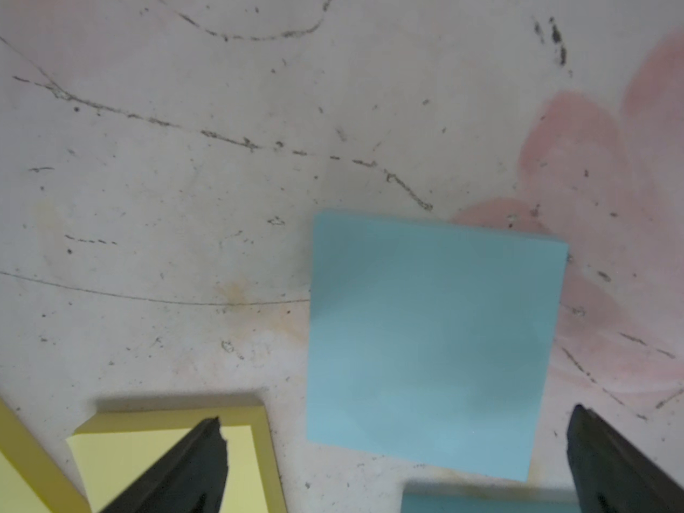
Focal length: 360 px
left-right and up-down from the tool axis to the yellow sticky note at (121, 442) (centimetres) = left 10.6, down 4.3
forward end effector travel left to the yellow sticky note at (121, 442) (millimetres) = 28
